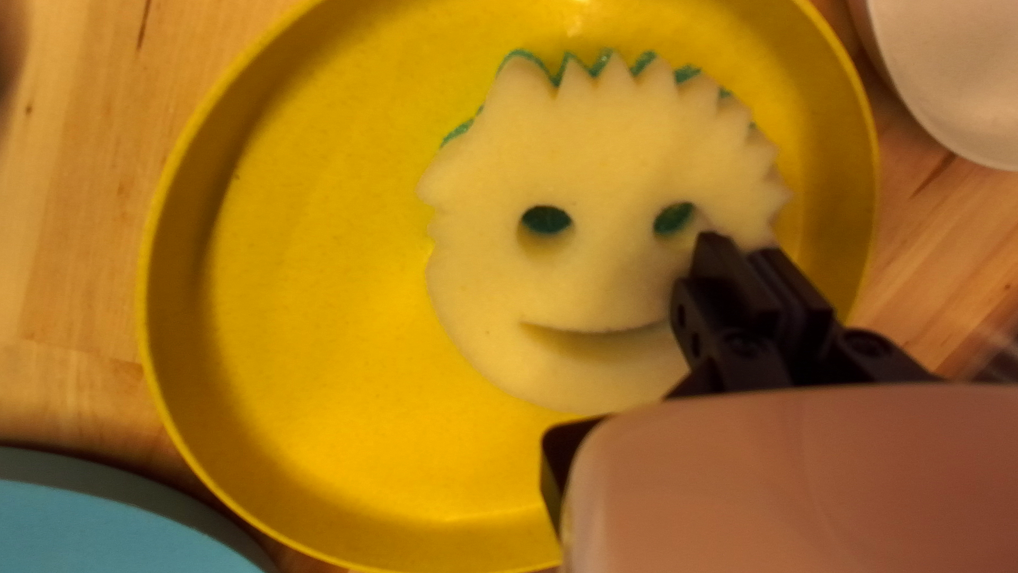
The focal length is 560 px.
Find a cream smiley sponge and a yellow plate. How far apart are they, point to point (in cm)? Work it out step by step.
Cream smiley sponge: at (610, 158), depth ≈ 13.7 cm
Yellow plate: at (341, 426), depth ≈ 21.5 cm
Difference across the image ≈ 12.2 cm
Depth difference = 21.5 - 13.7 = 7.8 cm
Total distance = sqrt(difference across the image^2 + depth difference^2) = sqrt(12.2^2 + 7.8^2) = 14.5 cm
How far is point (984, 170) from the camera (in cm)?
24.0
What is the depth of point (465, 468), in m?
0.243
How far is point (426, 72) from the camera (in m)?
0.160
